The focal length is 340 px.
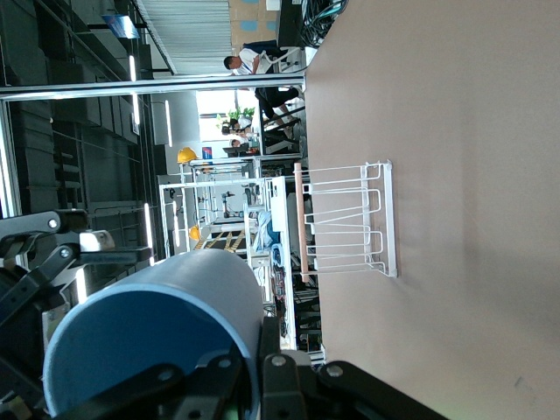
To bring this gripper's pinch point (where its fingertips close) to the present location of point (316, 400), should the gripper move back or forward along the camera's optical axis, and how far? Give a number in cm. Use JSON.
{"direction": "back", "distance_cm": 5.7}

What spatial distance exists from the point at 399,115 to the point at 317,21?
0.584m

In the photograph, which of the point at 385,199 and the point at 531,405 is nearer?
the point at 531,405

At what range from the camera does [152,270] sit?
0.478ft

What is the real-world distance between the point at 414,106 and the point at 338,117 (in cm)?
42.8

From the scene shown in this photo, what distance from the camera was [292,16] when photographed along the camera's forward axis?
1.149m

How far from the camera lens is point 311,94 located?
1300 mm

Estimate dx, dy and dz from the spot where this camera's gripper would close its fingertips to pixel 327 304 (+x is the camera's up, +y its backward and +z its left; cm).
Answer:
(-30.9, -117.1, -19.0)

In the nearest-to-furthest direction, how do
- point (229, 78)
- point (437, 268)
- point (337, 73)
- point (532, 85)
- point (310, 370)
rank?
point (310, 370) → point (532, 85) → point (437, 268) → point (337, 73) → point (229, 78)

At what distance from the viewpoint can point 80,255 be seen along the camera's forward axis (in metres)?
0.269

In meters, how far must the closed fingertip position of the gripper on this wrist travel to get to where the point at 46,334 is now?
0.185

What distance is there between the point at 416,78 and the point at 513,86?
20.4 cm

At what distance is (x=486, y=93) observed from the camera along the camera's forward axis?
0.397 metres

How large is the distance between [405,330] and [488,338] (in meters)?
0.248

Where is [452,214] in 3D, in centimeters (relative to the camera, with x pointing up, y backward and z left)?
(-0.5, -48.3, -24.5)

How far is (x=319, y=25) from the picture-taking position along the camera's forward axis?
103.8 cm

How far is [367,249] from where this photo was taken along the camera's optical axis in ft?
2.664

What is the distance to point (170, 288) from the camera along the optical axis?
0.407ft

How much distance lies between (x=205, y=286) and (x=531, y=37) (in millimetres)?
394

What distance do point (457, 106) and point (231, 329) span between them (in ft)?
1.484

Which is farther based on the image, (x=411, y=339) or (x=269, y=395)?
(x=411, y=339)

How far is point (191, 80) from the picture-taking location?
53.35 inches

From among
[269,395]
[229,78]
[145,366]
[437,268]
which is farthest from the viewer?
[229,78]

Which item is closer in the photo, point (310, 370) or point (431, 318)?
point (310, 370)

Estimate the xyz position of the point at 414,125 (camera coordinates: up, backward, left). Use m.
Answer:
(0.144, -0.565, -0.221)

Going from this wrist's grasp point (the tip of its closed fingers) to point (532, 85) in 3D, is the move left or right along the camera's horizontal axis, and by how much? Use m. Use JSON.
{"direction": "right", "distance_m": 0.260}

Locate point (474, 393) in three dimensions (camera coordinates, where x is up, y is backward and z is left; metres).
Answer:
(-0.253, -0.467, -0.268)
